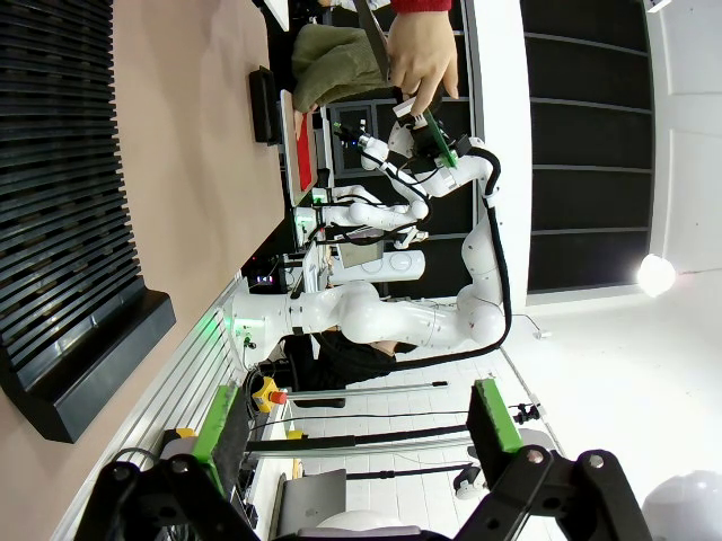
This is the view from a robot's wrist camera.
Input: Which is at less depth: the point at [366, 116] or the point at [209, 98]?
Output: Closer: the point at [209, 98]
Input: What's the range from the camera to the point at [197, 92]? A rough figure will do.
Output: Estimated at 529mm.
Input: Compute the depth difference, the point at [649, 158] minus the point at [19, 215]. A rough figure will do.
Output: The point at [649, 158] sits 4582mm further back.
